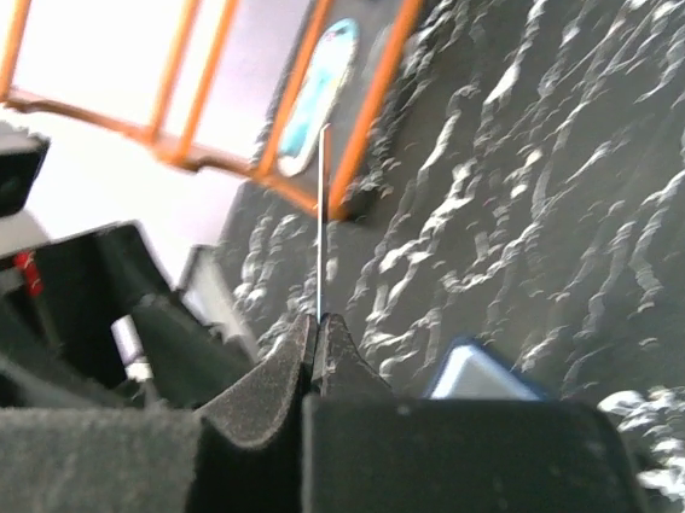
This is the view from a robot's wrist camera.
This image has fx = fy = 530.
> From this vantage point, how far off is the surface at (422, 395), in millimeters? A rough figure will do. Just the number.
383
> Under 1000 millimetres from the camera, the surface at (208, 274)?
Yes
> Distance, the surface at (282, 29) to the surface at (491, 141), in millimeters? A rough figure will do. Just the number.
429
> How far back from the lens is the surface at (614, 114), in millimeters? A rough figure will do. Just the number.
304
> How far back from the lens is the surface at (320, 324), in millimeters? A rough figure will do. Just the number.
132
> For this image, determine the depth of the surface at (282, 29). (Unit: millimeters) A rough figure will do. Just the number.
696
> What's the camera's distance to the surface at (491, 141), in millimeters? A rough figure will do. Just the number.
377
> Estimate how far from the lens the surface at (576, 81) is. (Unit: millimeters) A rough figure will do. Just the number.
328
